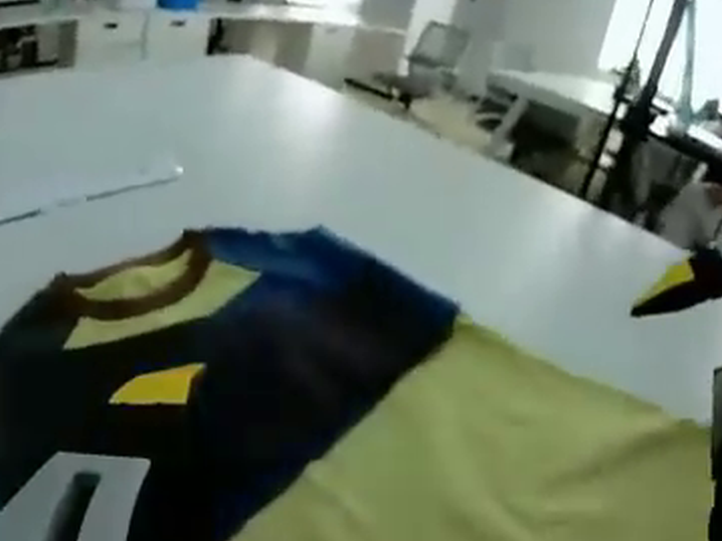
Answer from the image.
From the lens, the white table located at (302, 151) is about 53.3 centimetres away.
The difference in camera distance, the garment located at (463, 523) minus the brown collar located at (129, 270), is -9.8 centimetres.
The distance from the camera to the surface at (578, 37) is 342.0 centimetres.
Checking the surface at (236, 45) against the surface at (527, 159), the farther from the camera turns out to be the surface at (236, 45).
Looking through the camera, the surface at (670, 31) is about 53.5 centimetres away.
